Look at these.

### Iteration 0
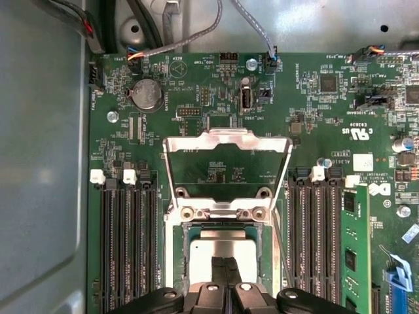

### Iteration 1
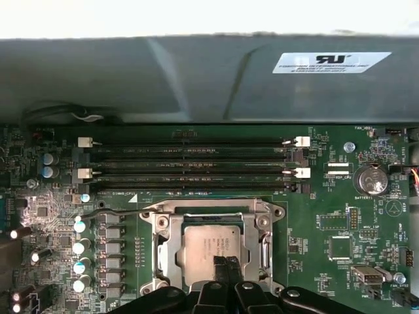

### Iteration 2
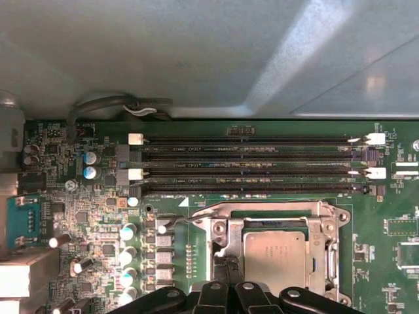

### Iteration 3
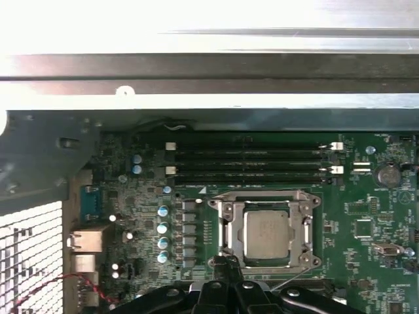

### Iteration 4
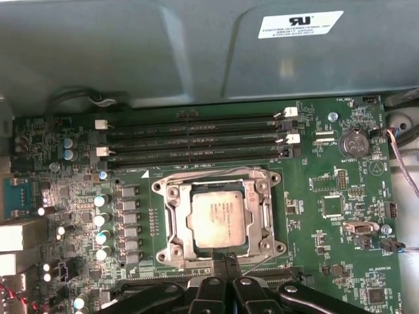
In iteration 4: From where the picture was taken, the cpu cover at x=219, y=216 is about 0.198 m away.
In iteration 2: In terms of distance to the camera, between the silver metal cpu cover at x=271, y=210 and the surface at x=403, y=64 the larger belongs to the silver metal cpu cover at x=271, y=210.
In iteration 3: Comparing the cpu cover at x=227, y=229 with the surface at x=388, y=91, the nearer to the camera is the surface at x=388, y=91.
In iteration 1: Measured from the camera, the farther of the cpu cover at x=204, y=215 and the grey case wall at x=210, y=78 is the cpu cover.
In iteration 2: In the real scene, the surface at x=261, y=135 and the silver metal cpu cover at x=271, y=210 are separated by 0.049 m, point to point.
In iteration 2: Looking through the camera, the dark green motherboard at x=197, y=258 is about 0.166 m away.
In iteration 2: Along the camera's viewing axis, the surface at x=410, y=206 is 0.169 m out.
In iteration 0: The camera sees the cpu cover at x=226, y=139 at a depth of 0.119 m.
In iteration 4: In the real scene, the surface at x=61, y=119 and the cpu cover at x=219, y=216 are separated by 0.150 m, point to point.
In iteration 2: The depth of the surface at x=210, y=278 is 0.160 m.
